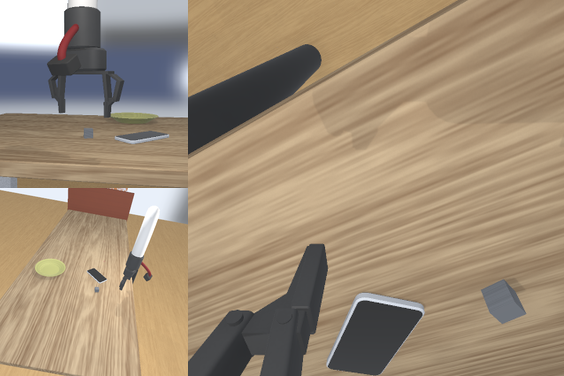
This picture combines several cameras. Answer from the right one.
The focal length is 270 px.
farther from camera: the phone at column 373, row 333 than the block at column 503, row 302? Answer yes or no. yes
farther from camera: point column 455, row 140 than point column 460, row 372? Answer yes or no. no
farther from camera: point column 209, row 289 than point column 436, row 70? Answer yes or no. yes
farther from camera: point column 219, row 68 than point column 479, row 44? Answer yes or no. yes
